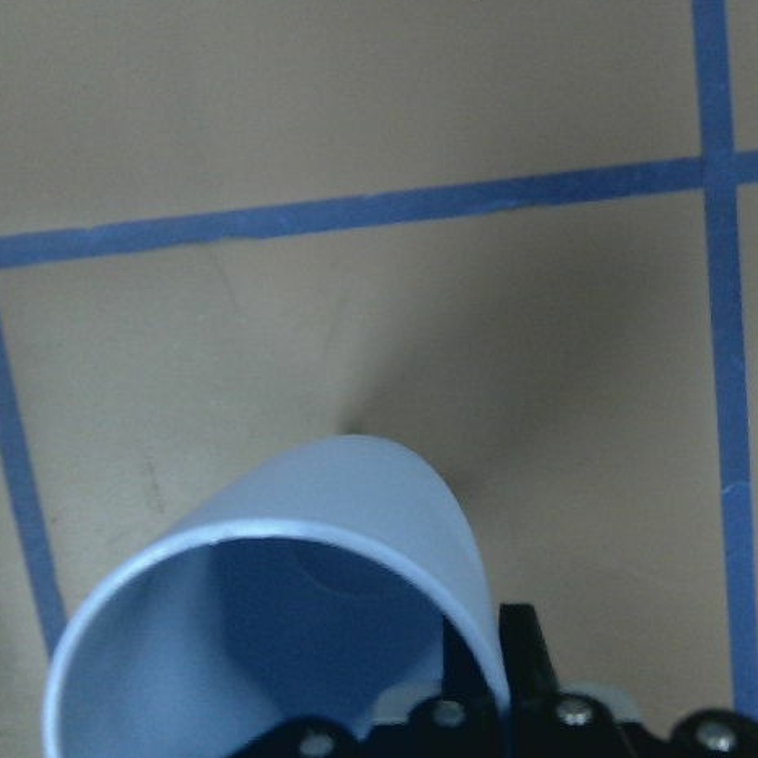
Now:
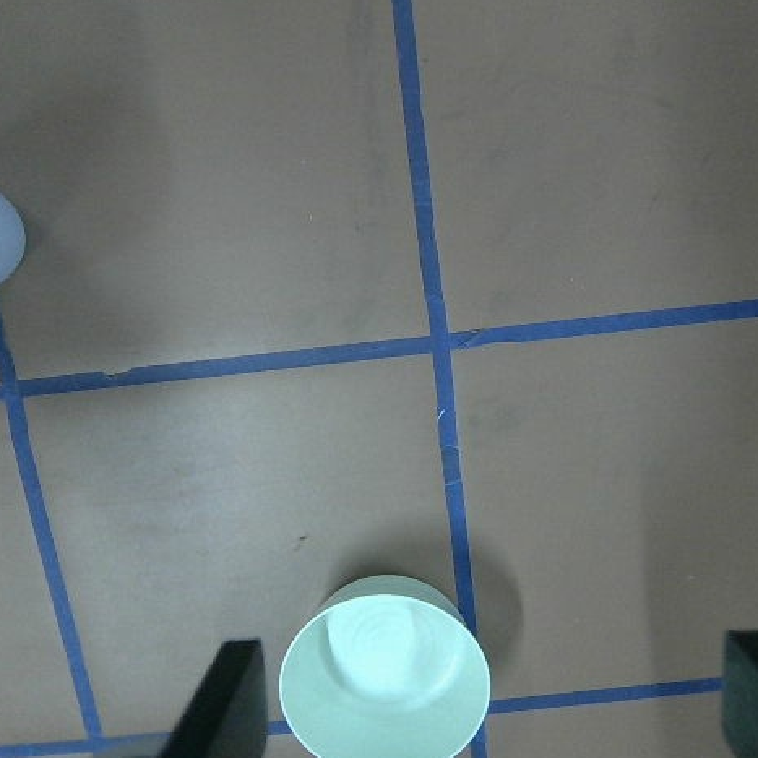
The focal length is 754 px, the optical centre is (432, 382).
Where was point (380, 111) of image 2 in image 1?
out of view
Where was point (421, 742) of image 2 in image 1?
out of view
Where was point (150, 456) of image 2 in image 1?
out of view
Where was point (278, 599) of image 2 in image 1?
out of view
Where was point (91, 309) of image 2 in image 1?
out of view
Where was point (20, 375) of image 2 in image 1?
out of view
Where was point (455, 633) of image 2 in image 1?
out of view
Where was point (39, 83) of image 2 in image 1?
out of view
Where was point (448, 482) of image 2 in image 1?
out of view
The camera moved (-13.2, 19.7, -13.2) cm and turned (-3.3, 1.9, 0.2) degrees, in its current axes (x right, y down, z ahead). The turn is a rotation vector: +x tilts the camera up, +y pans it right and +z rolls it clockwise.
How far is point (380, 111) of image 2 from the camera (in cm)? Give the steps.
Same point in image 1: out of view, so can't triangulate
Estimated depth: about 38.9 cm
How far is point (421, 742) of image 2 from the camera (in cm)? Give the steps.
Same point in image 1: out of view, so can't triangulate
Estimated depth: about 44.5 cm
